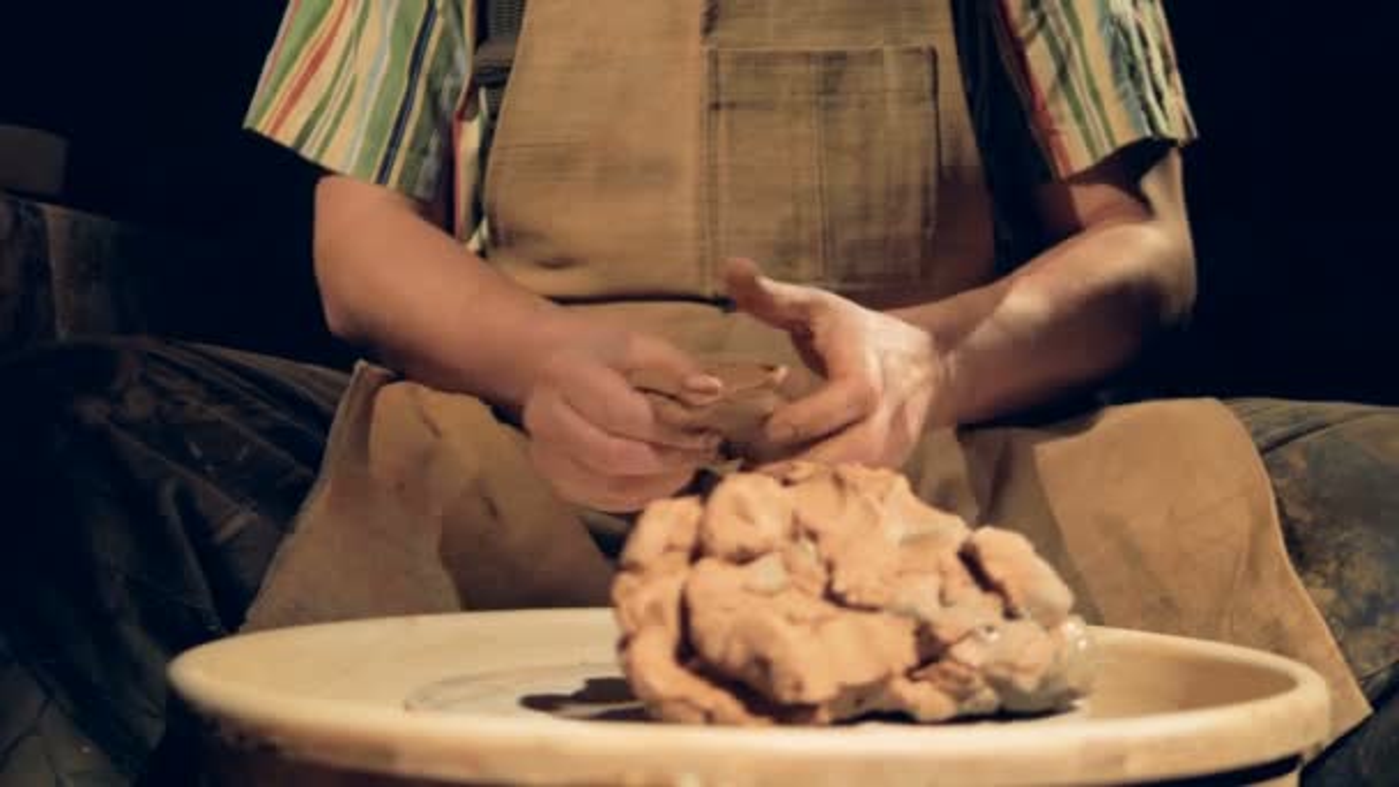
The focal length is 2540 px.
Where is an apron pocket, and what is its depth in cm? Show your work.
Pixel: (824, 162)
Edges: (753, 49), (900, 284)
Apparent size = sqrt((900 - 753)^2 + (284 - 49)^2) = 277 px
True size: about 18.9 cm
Distance = focal length * true size / apparent size = 2540 * 18.9 / 277 = 173.3 cm
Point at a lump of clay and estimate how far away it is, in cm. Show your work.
Pixel: (838, 606)
Edges: (613, 587), (1082, 629)
Apparent size = sqrt((1082 - 613)^2 + (629 - 587)^2) = 471 px
True size: about 21.9 cm
Distance = focal length * true size / apparent size = 2540 * 21.9 / 471 = 118.1 cm
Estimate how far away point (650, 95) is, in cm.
173.3
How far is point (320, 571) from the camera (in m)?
1.548
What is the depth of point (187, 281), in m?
2.201
